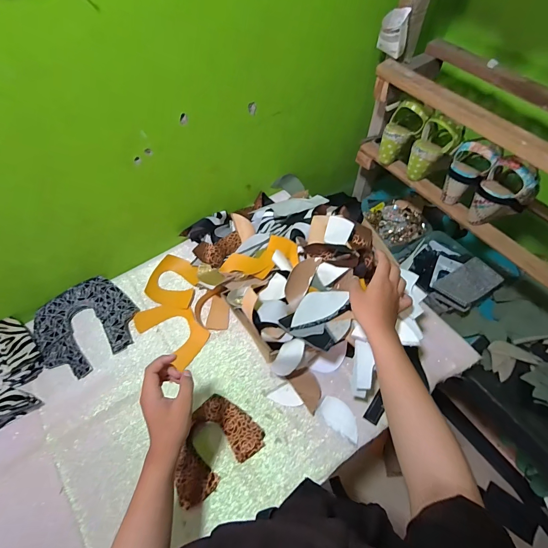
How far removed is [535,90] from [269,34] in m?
0.535

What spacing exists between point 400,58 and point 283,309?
63.4 cm

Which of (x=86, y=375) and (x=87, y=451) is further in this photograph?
(x=86, y=375)

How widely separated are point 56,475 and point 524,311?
1099 millimetres

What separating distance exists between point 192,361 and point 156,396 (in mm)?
258

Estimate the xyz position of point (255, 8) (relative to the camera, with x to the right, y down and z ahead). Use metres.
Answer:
(-0.032, -0.449, 0.556)

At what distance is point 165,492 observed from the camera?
1.346 ft

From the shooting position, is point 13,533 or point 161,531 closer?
point 161,531

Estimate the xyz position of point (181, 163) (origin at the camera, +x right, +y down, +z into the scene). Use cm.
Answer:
(-19.5, -23.4, 69.3)

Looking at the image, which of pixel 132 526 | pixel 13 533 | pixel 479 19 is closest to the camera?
pixel 132 526

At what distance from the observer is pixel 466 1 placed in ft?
2.671

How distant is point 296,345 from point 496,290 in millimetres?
661

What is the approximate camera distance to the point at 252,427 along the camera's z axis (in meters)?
0.607

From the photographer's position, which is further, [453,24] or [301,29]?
[453,24]

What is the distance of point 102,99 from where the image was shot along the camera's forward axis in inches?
20.57

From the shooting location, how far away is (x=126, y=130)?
58.1 centimetres

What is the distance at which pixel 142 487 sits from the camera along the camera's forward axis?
1.342 ft

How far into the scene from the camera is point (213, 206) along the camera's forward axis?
2.714 feet

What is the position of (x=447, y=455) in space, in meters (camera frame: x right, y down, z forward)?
(0.193, 0.201, 0.365)

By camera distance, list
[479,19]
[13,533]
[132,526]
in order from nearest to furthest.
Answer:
[132,526]
[13,533]
[479,19]

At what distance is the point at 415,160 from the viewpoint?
750 mm

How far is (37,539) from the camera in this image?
21.12 inches

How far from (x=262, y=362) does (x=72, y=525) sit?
0.409m
